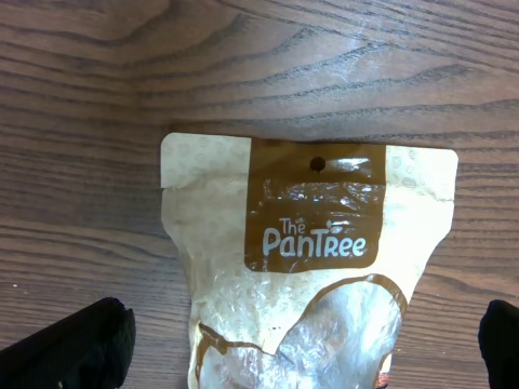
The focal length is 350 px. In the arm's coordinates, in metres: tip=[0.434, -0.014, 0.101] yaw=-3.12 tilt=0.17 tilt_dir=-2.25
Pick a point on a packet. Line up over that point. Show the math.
Packet: pixel (307, 223)
Going straight down, the gripper lands at: (276, 211)
Error right in the picture: about 0.016 m
Error up in the picture: about -0.006 m
Picture right, in the arm's axes = (cos(yaw), sin(yaw)) = (cos(-3.12), sin(-3.12)) = (-1.000, -0.022)
Picture up, in the arm's axes = (-sin(yaw), cos(yaw)) = (0.022, -1.000)
Move = error right * picture right + error up * picture up = 0.016 * (-1.000, -0.022) + (-0.006) * (0.022, -1.000) = (-0.016, 0.006) m
New position = tip + move = (0.434, -0.014) + (-0.016, 0.006) = (0.418, -0.008) m
Distance to move = sqrt((-0.016)^2 + 0.006^2) = 0.017 m
Lined up already (within 0.02 m)? 0.017 < 0.02, so yes
